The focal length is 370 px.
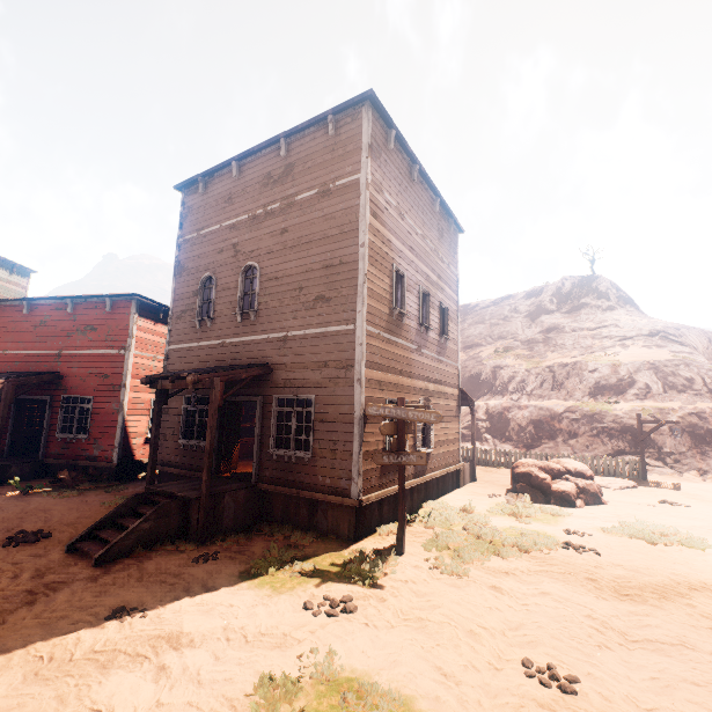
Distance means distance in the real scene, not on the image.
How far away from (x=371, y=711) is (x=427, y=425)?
884 centimetres

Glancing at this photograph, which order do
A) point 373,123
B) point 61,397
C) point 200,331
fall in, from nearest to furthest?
1. point 373,123
2. point 200,331
3. point 61,397

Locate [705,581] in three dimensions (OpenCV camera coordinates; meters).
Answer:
(6.53, 4.21, 6.90)

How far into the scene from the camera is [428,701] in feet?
13.1

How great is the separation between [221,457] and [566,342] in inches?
1338

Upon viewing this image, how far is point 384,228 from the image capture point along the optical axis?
10.3 meters

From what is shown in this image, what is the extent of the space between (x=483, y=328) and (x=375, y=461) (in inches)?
1669

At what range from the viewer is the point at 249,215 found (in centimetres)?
1172

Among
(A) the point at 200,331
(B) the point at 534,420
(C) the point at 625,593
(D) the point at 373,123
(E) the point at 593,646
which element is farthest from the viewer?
(B) the point at 534,420

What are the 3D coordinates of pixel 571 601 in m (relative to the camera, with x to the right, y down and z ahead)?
(3.49, 3.98, 6.00)

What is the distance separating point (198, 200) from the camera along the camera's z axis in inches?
526

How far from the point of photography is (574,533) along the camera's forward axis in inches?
368

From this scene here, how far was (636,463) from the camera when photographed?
1732 cm

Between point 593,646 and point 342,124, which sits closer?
point 593,646

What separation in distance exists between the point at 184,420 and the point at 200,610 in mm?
7506

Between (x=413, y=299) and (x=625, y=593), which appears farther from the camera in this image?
(x=413, y=299)

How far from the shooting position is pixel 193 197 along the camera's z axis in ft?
44.5

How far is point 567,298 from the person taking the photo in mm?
46524

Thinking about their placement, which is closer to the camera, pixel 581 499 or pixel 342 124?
pixel 342 124

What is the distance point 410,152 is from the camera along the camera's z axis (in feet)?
38.1

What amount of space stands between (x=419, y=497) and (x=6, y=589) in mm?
9499

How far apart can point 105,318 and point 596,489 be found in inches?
742

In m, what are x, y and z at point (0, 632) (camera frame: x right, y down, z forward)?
(-4.62, 3.59, 4.82)
